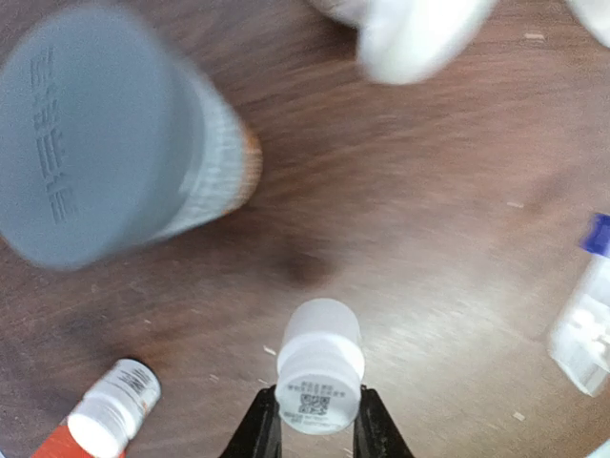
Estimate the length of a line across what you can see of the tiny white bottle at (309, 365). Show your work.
Real span ≈ 2.7 cm
Endpoints: (277, 364), (364, 369)
Span in pixels = √((364 − 277)² + (369 − 364)²) = 87 px
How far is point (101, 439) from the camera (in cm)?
11.1
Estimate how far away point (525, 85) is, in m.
0.151
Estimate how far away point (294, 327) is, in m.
0.109
